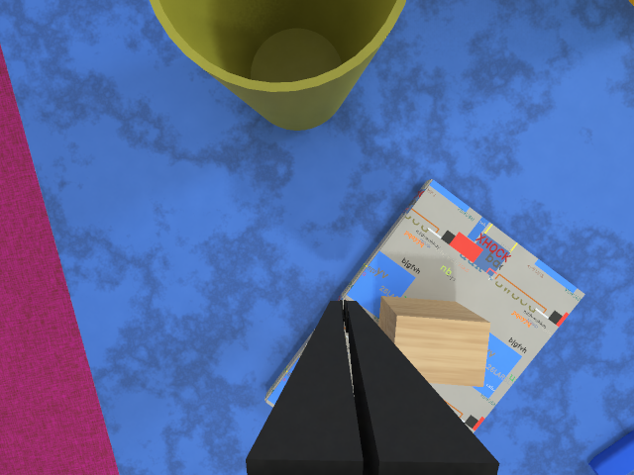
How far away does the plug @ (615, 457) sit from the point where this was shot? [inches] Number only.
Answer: 7.9
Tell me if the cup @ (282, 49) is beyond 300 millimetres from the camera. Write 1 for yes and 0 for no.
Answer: 0
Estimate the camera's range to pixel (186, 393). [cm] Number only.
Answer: 20.7
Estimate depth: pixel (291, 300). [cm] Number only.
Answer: 20.3
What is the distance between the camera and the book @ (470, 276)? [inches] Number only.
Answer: 7.5
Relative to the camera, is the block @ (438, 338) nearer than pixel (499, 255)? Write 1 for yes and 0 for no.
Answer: 1
